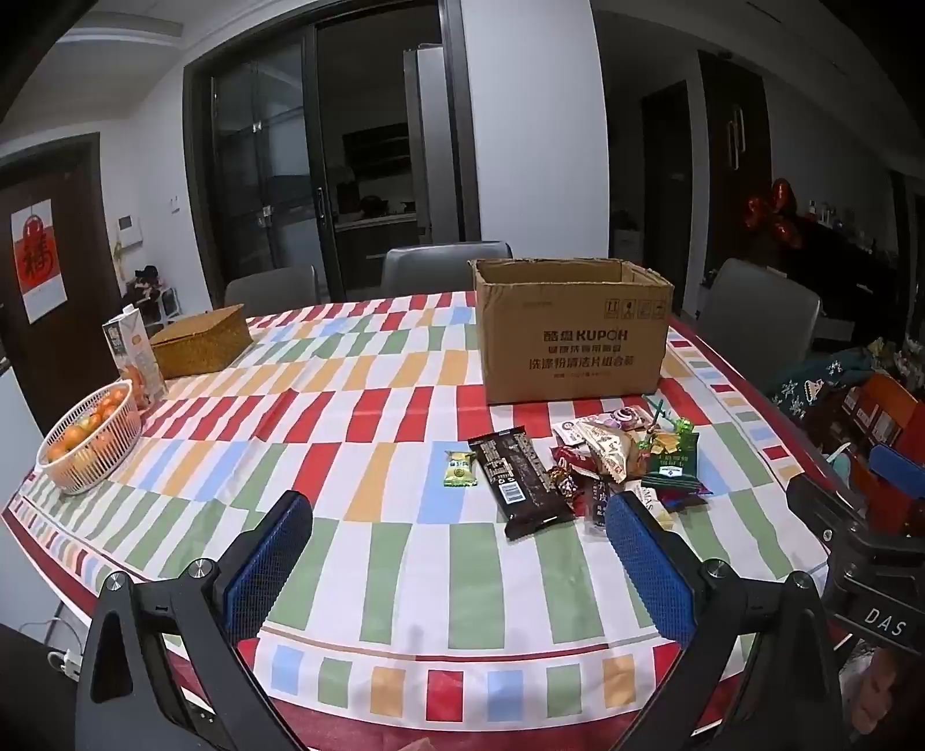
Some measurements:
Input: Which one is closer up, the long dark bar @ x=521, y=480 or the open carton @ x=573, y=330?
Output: Closer: the long dark bar
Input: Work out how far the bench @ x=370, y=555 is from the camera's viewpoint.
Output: The bench @ x=370, y=555 sits about 26.4 centimeters away.
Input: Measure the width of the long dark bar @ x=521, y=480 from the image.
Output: Maybe 5.3 centimeters.
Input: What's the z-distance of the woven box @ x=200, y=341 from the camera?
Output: The woven box @ x=200, y=341 sits about 56.8 centimeters away.
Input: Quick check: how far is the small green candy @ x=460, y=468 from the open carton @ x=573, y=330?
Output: They're about 19.4 centimeters apart.
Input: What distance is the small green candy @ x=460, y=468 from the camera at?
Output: It's about 33.2 centimeters away.
